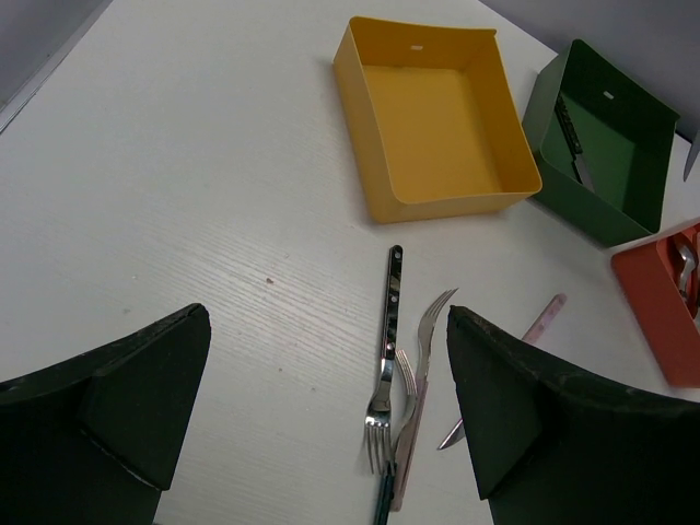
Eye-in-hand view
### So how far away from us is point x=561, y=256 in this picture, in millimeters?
515 mm

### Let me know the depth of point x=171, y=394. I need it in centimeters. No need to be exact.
12 cm

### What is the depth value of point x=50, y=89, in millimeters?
374 mm

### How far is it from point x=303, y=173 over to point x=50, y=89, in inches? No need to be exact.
9 in

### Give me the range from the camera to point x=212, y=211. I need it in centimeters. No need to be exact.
39 cm

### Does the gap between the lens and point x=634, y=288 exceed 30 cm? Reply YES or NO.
YES

